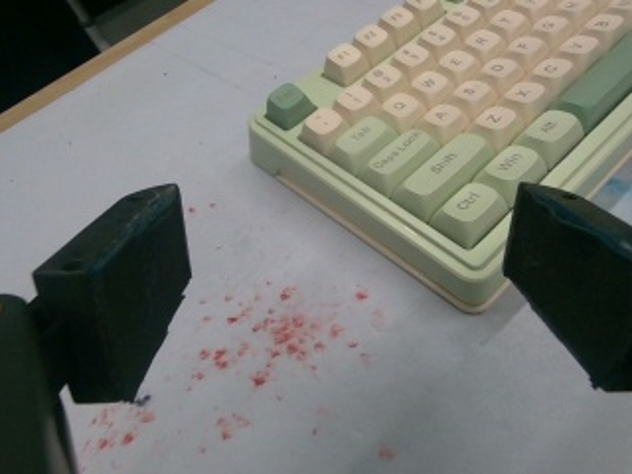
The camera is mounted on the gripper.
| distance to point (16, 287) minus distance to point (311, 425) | 0.085 meters |
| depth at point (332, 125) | 0.185 meters |
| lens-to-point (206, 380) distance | 0.165 meters |
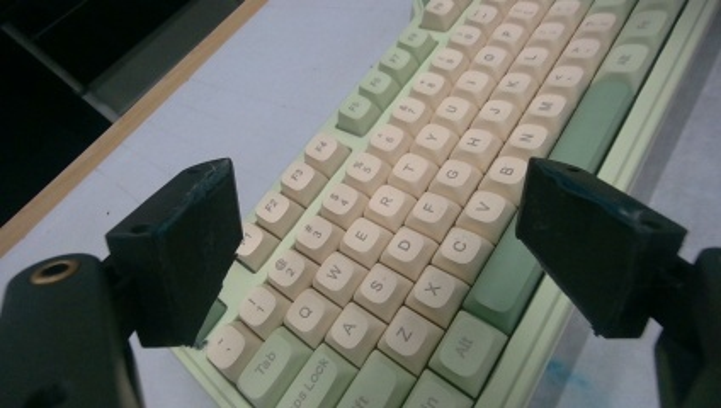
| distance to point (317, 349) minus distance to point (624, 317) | 0.065 meters |
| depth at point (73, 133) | 1.375 meters |
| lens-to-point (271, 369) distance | 0.135 meters |
